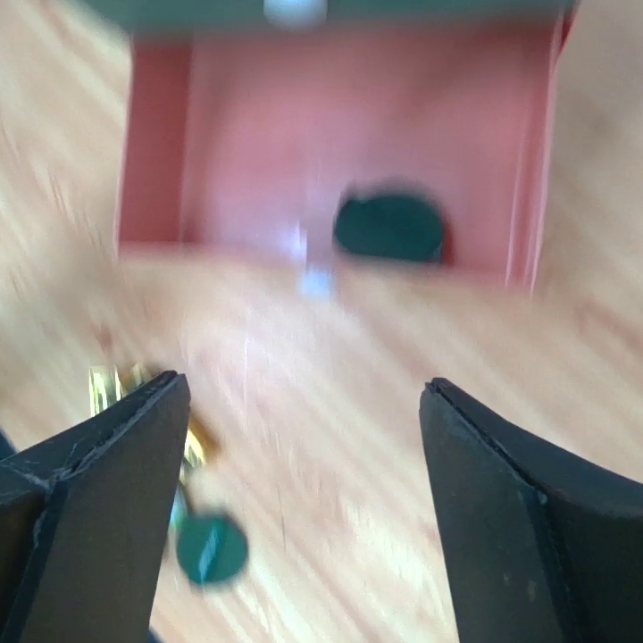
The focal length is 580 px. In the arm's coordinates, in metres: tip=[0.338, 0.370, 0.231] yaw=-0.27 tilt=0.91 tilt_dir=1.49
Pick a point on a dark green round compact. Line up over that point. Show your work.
Dark green round compact: pixel (212, 541)
Spot straight below the gripper: (385, 349)
Error right in the picture ≈ -0.118 m
Error up in the picture ≈ -0.133 m
Picture right, in the arm's axes = (cos(yaw), sin(yaw)) = (cos(-0.27), sin(-0.27)) = (0.964, -0.267)
Picture up, in the arm's axes = (-sin(yaw), cos(yaw)) = (0.267, 0.964)
Move = error right * picture right + error up * picture up = -0.118 * (0.964, -0.267) + (-0.133) * (0.267, 0.964) = (-0.149, -0.097) m
Goal = tip + move = (0.338, 0.370) + (-0.149, -0.097) = (0.189, 0.273) m
Distance to move = sqrt((-0.149)^2 + (-0.097)^2) = 0.178 m
Already lined up (within 0.02 m)? 0.178 >= 0.02, so no
